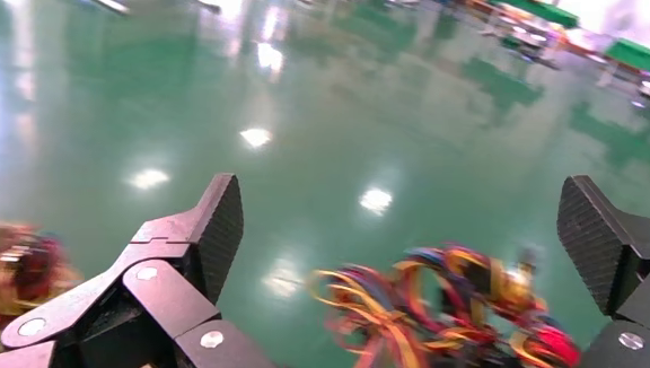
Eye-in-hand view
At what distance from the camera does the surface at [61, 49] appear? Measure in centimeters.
269 centimeters, roughly.
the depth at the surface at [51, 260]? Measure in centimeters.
Approximately 41 centimeters.
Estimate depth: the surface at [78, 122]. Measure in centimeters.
Somewhere near 219 centimeters.
